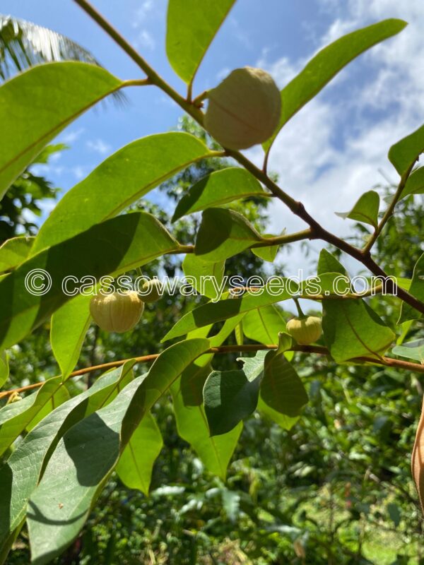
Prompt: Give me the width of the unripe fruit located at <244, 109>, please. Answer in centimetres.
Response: 3.2

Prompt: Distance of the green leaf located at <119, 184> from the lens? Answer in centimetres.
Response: 34.3

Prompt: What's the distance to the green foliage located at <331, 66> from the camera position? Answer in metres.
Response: 0.343

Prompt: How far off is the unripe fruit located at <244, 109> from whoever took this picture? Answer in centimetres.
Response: 30.6

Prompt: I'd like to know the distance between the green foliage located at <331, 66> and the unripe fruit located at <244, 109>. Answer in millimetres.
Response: 64

